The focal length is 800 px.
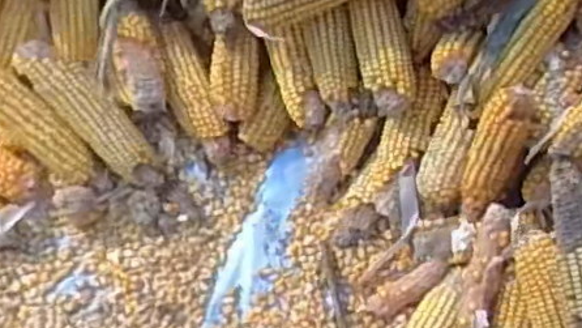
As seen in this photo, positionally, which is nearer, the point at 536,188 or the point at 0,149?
the point at 536,188

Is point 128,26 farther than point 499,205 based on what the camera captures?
Yes

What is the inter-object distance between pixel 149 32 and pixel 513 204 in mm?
409

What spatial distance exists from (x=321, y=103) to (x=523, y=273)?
0.273 meters

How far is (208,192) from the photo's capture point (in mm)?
894

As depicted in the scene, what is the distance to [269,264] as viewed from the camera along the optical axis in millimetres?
857

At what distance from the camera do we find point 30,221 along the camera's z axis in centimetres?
89.9

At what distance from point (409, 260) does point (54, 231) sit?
385 millimetres

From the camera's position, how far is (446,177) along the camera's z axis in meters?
0.778

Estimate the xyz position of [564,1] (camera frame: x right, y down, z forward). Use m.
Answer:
(0.231, -0.137, 0.662)

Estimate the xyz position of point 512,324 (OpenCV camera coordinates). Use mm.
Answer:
(214, 155, 742)

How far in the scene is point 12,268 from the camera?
883 millimetres

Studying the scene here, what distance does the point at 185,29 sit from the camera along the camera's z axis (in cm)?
89.9

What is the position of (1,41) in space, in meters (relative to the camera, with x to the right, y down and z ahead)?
(-0.289, -0.122, 0.863)

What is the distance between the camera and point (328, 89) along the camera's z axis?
2.684 ft

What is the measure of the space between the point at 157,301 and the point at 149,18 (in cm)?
29.5

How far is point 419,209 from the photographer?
2.641 ft

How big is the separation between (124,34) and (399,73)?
0.941 feet

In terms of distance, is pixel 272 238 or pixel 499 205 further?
pixel 272 238

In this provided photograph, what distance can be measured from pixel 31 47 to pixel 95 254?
0.728 feet

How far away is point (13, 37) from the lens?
86.4 centimetres
